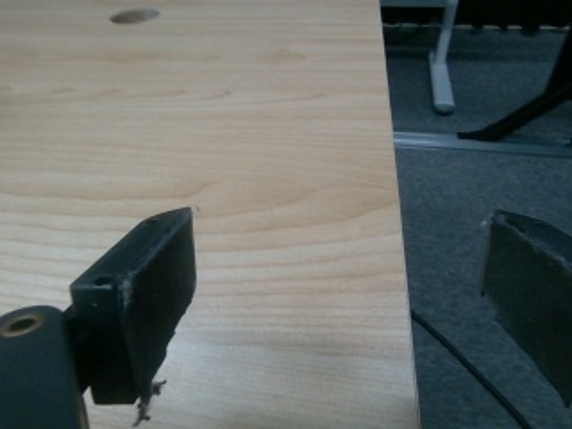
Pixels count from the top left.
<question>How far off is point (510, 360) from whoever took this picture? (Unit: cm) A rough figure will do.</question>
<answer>83</answer>
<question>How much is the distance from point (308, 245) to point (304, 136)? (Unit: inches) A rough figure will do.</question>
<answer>3</answer>
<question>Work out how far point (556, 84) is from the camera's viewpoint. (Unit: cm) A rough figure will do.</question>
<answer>125</answer>
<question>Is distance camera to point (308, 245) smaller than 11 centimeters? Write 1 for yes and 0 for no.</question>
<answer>0</answer>
